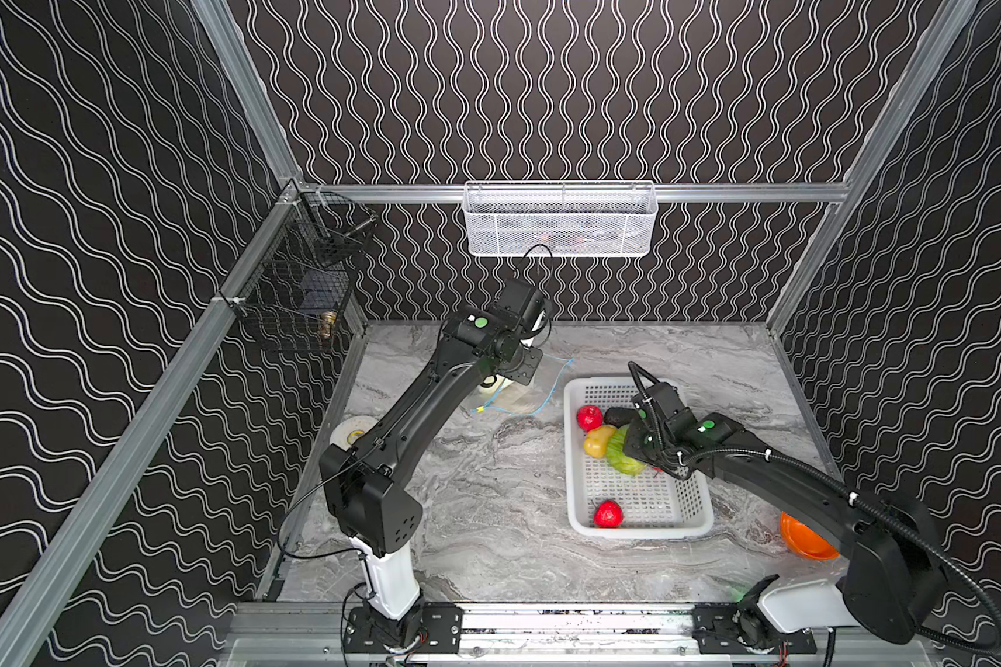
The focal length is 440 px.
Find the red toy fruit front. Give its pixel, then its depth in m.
(608, 514), 0.833 m
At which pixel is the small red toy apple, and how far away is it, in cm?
(590, 417), 97.1 cm
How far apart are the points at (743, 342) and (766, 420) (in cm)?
25.1
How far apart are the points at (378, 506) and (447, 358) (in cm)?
18.1
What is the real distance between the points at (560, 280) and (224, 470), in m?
0.835
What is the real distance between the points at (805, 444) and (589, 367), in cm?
52.9
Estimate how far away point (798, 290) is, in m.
1.144
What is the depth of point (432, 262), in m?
1.126
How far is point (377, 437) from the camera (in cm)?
47.5
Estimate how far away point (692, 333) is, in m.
1.210
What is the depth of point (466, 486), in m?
0.928
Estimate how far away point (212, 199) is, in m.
0.719
